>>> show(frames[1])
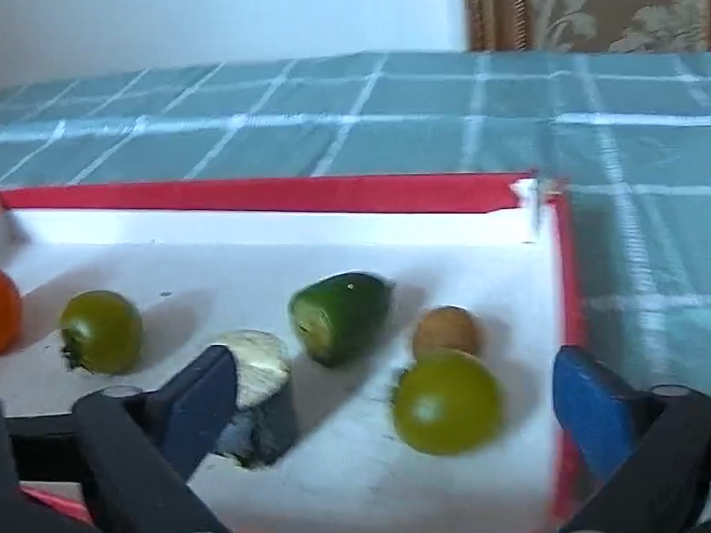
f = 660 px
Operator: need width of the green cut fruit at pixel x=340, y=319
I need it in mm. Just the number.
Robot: 38
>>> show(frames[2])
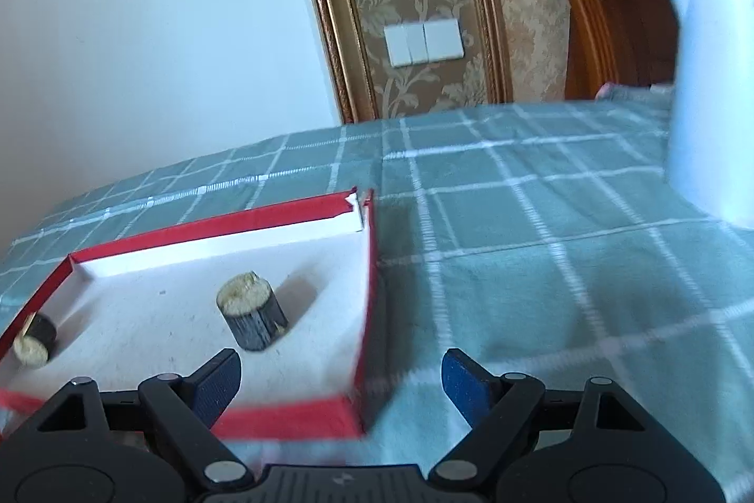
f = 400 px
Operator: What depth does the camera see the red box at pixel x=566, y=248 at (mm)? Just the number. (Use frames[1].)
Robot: 240
